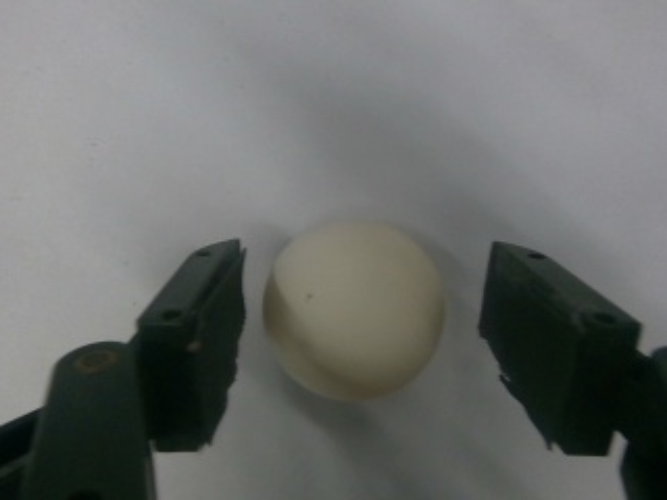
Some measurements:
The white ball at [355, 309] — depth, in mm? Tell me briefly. The z-distance from the camera to the white ball at [355, 309] is 89 millimeters.
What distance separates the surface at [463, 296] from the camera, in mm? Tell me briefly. From the lens, the surface at [463, 296] is about 125 millimeters away.
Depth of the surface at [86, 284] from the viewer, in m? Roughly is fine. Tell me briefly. From the lens, the surface at [86, 284] is about 0.12 meters away.
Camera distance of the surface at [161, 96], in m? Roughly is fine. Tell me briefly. From where the picture was taken, the surface at [161, 96] is about 0.12 meters away.
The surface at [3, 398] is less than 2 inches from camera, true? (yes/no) no
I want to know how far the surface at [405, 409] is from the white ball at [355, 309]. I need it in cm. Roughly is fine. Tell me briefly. As the crow flies, the surface at [405, 409] to the white ball at [355, 309] is 5 centimeters.
